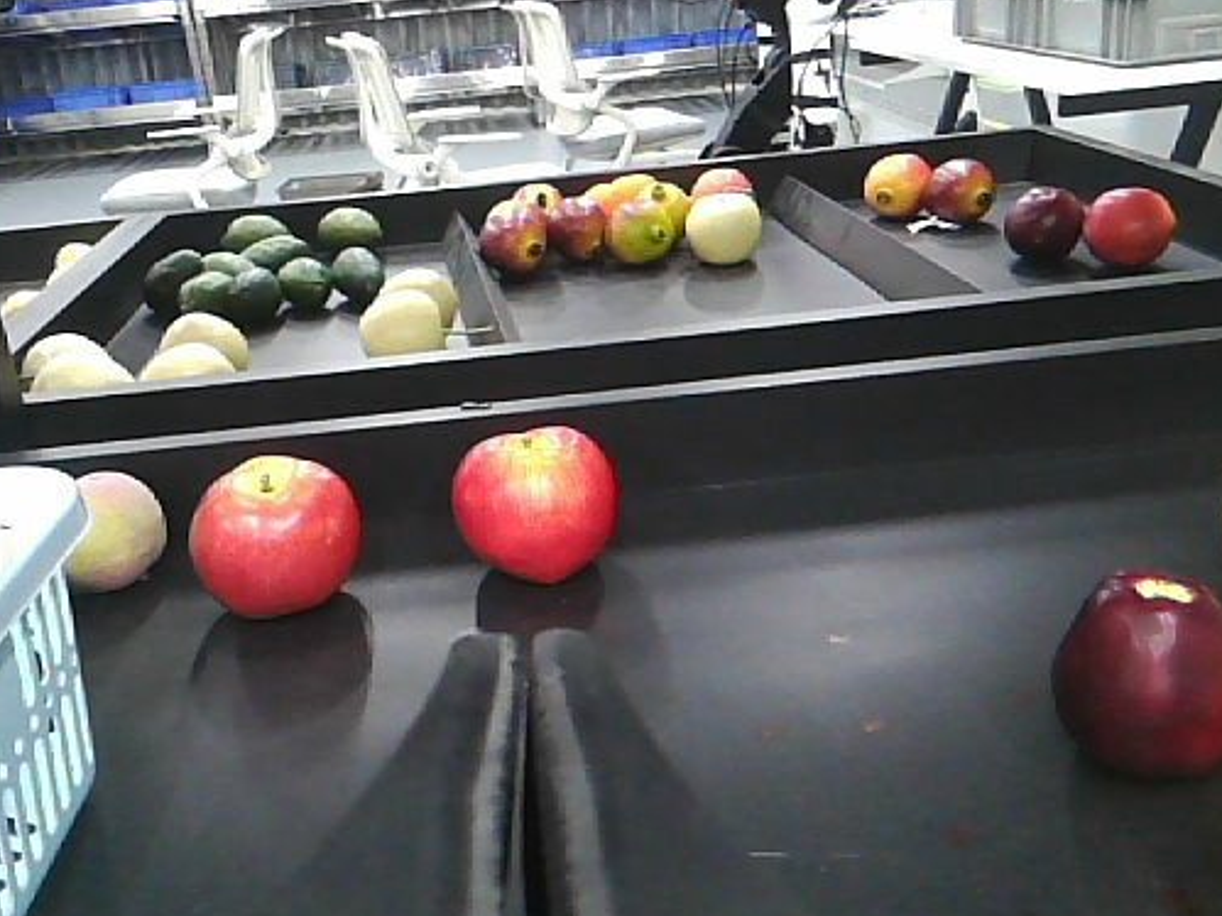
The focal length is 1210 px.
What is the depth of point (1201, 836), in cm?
48.4
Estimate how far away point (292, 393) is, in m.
0.918
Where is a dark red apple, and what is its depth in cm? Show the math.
Location: (1154, 679)
Opposite edges: (1152, 571), (1152, 777)
Size in the image = 777 - 571 = 206 px
True size ≈ 8.4 cm
Distance = focal length × true size / size in the image = 1210 × 8.4 / 206 = 49.3 cm
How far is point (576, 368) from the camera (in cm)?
92.3
